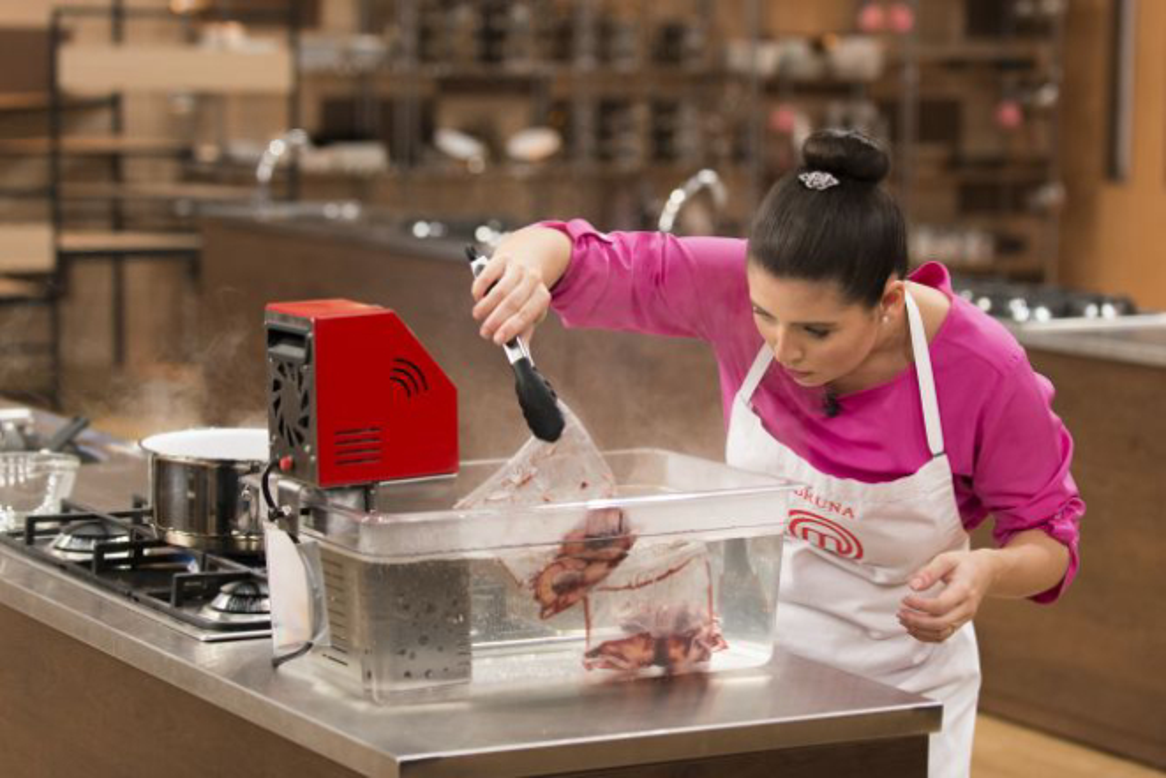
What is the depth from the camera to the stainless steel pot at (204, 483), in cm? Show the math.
Edges: (140, 445), (268, 445)
Real span across the view ≈ 14.3 cm
Span in pixels = 268 - 140 = 128 px
Focal length ≈ 2870 px
Depth = focal length × real span / span in pixels = 2870 × 14.3 / 128 = 320.6 cm
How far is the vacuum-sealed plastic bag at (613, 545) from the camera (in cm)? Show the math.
Edges: (507, 460), (702, 664)
Real span across the view ≈ 26.3 cm
Span in pixels = √((702 - 507)² + (664 - 460)²) = 282 px
Depth = focal length × real span / span in pixels = 2870 × 26.3 / 282 = 267.7 cm
